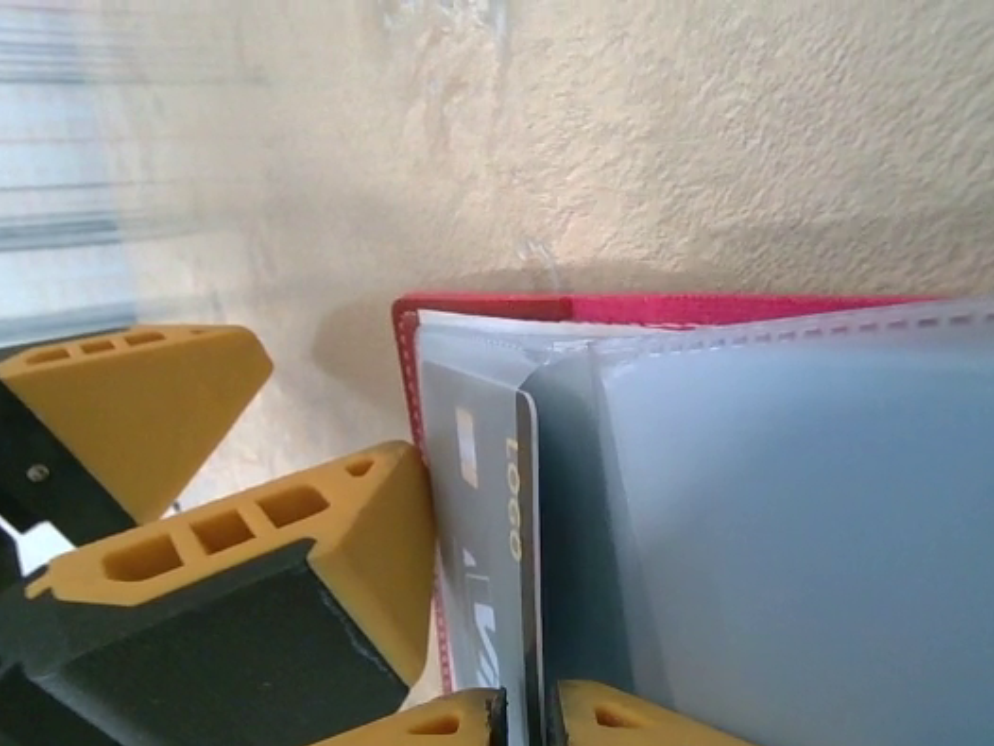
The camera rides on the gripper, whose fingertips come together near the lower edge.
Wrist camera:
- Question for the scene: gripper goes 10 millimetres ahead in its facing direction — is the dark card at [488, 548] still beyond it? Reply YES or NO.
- YES.
